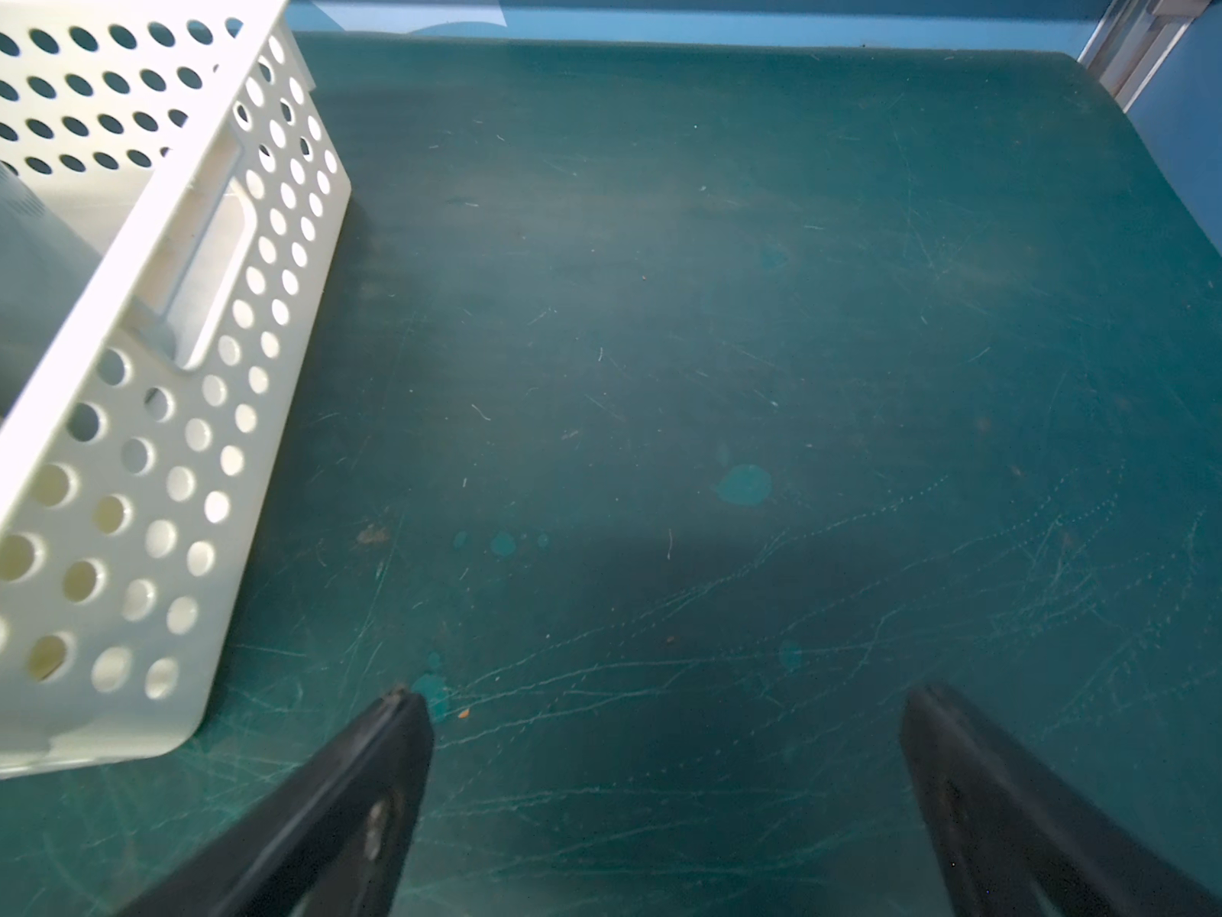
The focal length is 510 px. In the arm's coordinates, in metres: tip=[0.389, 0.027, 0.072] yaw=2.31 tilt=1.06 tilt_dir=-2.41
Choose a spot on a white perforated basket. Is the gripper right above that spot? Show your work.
White perforated basket: at (144, 109)
Spot straight below the gripper: (653, 762)
Gap right in the image ≈ -0.237 m
Gap up in the image ≈ 0.235 m
Image right, in the arm's axes = (cos(yaw), sin(yaw)) = (cos(2.31), sin(2.31)) = (-0.674, 0.739)
Image up, in the arm's axes = (-sin(yaw), cos(yaw)) = (-0.739, -0.674)
Move = gap right * image right + gap up * image up = -0.237 * (-0.674, 0.739) + 0.235 * (-0.739, -0.674) = (-0.014, -0.334) m
Goal = tip + move = (0.389, 0.027) + (-0.014, -0.334) = (0.375, -0.307) m
Length of the move = sqrt((-0.014)^2 + (-0.334)^2) = 0.334 m
Lined up (within 0.02 m)? 0.334 >= 0.02, so no
